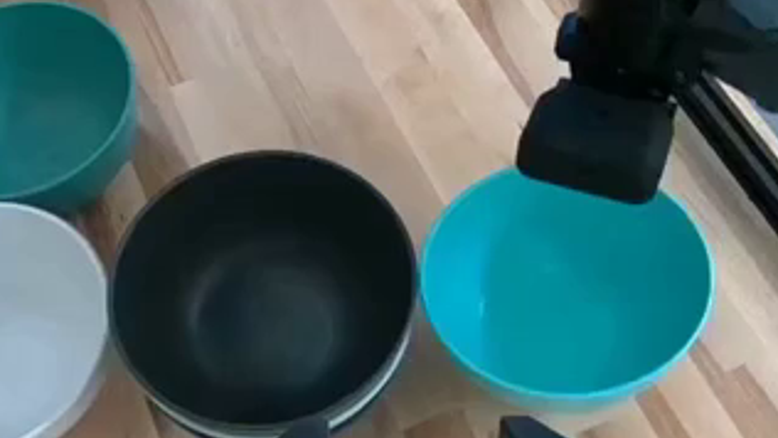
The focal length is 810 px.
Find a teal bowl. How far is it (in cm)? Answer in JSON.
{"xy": [565, 274], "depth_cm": 46.5}
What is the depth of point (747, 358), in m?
0.49
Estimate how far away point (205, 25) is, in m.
0.60
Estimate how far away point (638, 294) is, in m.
0.45
